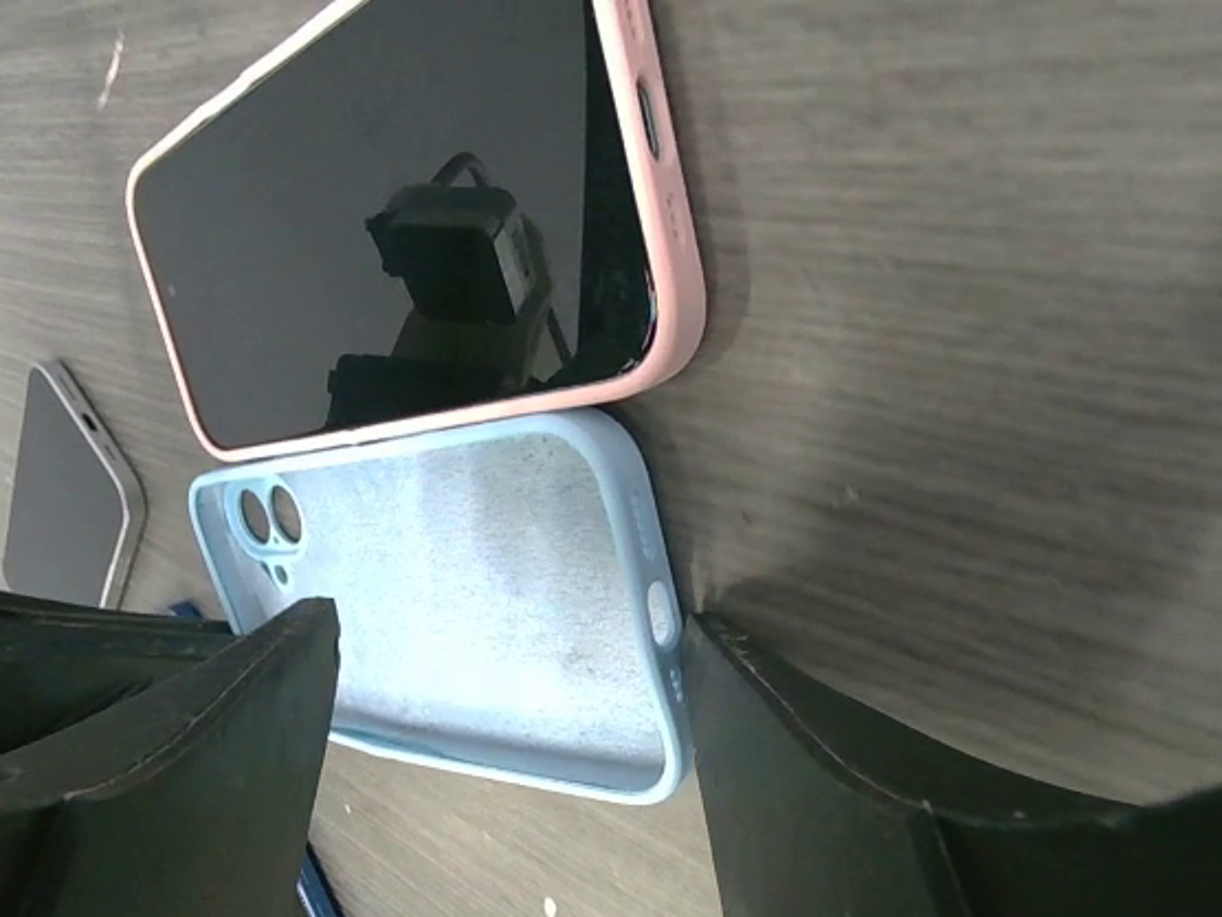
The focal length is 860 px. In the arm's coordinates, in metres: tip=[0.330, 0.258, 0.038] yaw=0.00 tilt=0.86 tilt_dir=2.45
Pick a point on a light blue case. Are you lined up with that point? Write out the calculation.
Light blue case: at (491, 561)
Where the gripper would land, going straight down: (574, 596)
Gap right in the image ~ -0.021 m
Gap up in the image ~ 0.001 m
Image right, in the arm's axes = (cos(yaw), sin(yaw)) = (cos(0.00), sin(0.00)) = (1.000, 0.000)
Image up, in the arm's axes = (-sin(yaw), cos(yaw)) = (0.000, 1.000)
Move = gap right * image right + gap up * image up = -0.021 * (1.000, 0.000) + 0.001 * (0.000, 1.000) = (-0.021, 0.001) m
Target = tip + move = (0.330, 0.258) + (-0.021, 0.001) = (0.309, 0.259) m
Length of the move = sqrt((-0.021)**2 + 0.001**2) = 0.021 m
Lined up (within 0.02 m)? 0.021 >= 0.02, so no
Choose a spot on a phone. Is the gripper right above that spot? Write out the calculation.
Phone: at (423, 225)
Where the gripper would land, going straight down: (574, 596)
Gap right in the image ~ -0.029 m
Gap up in the image ~ 0.066 m
Image right, in the arm's axes = (cos(yaw), sin(yaw)) = (cos(0.00), sin(0.00)) = (1.000, 0.000)
Image up, in the arm's axes = (-sin(yaw), cos(yaw)) = (0.000, 1.000)
Move = gap right * image right + gap up * image up = -0.029 * (1.000, 0.000) + 0.066 * (0.000, 1.000) = (-0.029, 0.066) m
Target = tip + move = (0.330, 0.258) + (-0.029, 0.066) = (0.301, 0.324) m
Length of the move = sqrt((-0.029)**2 + 0.066**2) = 0.072 m
Lined up (within 0.02 m)? 0.072 >= 0.02, so no
